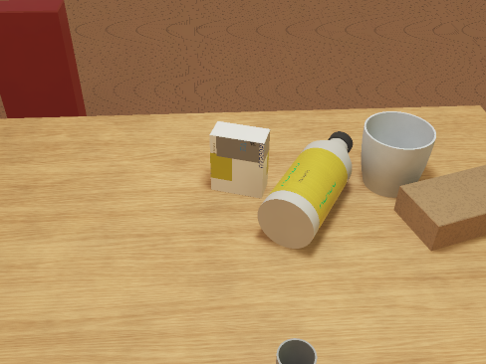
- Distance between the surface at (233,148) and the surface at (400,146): 21.4 cm
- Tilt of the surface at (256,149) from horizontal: 90 deg
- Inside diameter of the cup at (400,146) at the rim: 7.5 cm
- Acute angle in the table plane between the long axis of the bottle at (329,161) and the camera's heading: 27 deg
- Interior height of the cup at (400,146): 7.1 cm
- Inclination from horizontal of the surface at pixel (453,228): 89 deg
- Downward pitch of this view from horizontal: 38 deg
